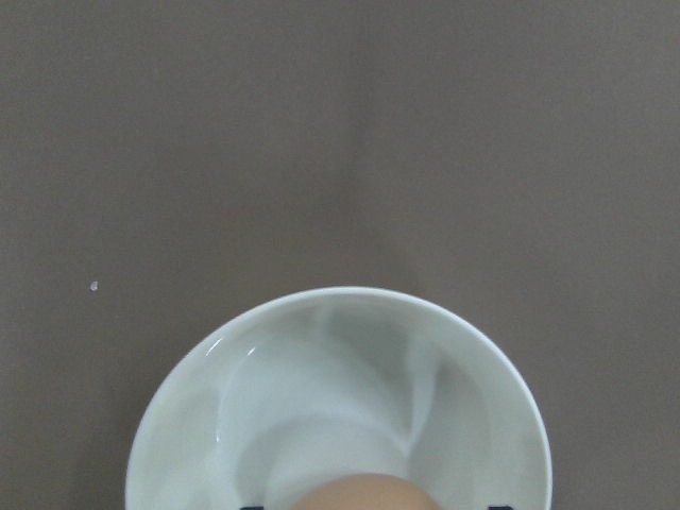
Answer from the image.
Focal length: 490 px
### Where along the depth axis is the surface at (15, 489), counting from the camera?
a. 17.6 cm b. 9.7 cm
a.

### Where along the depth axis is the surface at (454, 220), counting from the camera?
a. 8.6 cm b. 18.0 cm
b.

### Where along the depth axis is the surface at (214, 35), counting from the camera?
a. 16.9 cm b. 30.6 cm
a.

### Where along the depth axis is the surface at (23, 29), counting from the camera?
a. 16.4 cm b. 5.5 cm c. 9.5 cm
a.

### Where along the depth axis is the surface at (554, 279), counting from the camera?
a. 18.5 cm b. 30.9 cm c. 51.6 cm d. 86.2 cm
a.

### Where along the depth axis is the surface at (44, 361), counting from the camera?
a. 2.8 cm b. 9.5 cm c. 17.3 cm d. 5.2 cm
c.

